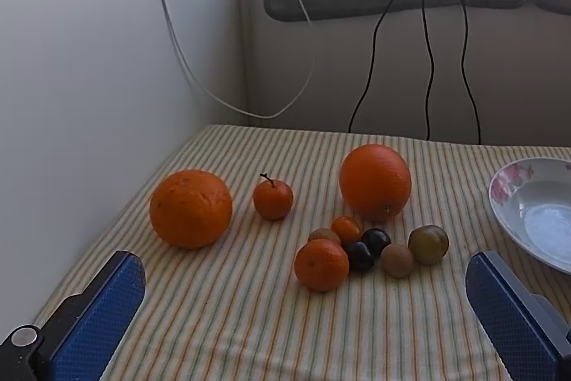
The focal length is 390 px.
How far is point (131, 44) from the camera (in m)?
0.36
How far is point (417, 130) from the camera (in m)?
0.63
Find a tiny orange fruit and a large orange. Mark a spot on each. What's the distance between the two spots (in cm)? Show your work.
Tiny orange fruit: at (321, 261), depth ≈ 26.3 cm
Large orange: at (193, 202), depth ≈ 29.9 cm
Offset across the image ≈ 10.8 cm
Depth offset = 29.9 − 26.3 = 3.6 cm
Distance = √(offset across the image² + depth offset²) = √(10.8² + 3.6²) = 11.4 cm
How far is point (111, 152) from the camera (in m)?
0.34
